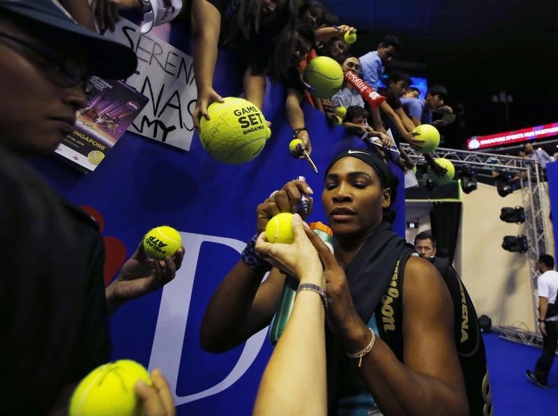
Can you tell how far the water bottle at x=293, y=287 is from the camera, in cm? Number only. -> 115.0
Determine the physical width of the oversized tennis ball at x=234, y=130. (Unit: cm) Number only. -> 22.2
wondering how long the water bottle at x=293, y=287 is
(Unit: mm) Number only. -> 296
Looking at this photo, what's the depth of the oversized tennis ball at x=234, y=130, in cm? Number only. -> 153.1
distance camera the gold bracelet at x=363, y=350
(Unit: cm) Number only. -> 109.4
